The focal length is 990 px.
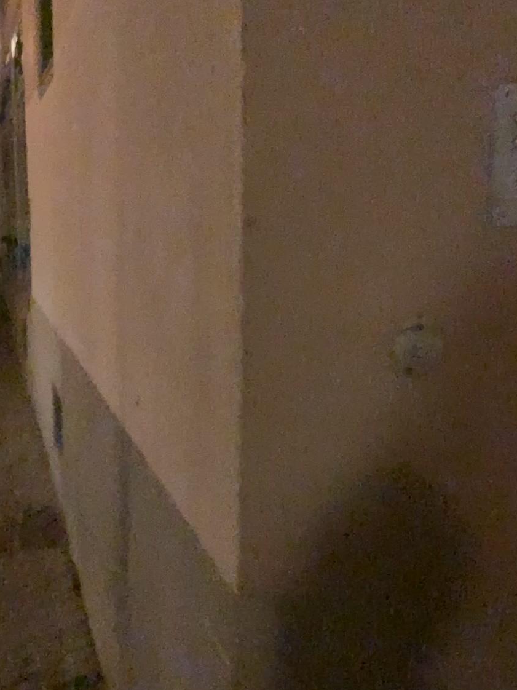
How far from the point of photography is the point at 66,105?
3.69 m

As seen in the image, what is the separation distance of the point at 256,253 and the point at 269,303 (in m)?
0.07

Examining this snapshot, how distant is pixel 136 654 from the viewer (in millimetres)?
2322

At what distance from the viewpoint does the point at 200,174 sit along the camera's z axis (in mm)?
1547

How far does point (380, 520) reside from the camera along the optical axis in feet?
4.48

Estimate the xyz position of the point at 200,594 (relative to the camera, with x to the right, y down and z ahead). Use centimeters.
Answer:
(-9, 41, 162)

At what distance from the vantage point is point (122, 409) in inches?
102

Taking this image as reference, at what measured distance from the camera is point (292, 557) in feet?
4.58

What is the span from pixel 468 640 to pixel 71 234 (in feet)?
8.55

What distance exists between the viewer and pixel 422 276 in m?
1.32

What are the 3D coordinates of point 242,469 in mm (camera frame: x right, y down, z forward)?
(-23, 176, 1394)

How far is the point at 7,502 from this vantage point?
16.0 ft

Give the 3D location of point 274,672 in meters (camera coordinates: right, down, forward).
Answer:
(0.02, 0.47, 1.42)

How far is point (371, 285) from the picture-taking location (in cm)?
133

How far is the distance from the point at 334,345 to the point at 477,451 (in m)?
0.24
